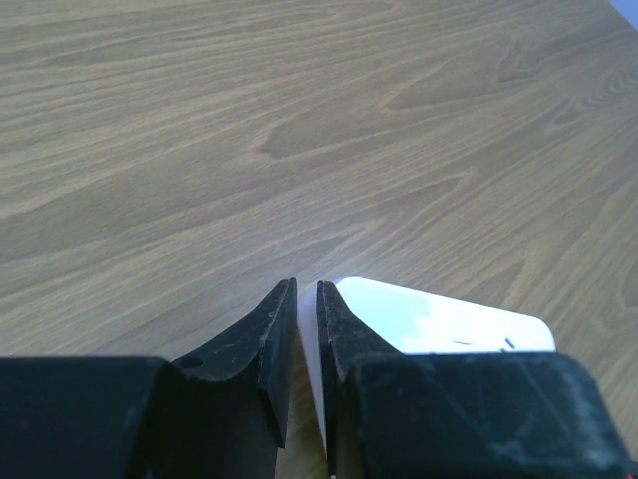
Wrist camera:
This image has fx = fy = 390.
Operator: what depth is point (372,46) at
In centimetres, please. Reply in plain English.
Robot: 31.1 cm or so.
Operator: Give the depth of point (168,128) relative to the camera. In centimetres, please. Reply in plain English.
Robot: Looks like 22.2 cm.
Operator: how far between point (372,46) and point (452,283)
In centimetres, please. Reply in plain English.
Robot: Approximately 20.0 cm.
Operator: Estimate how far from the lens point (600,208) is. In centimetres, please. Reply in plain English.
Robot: Estimated at 31.7 cm.
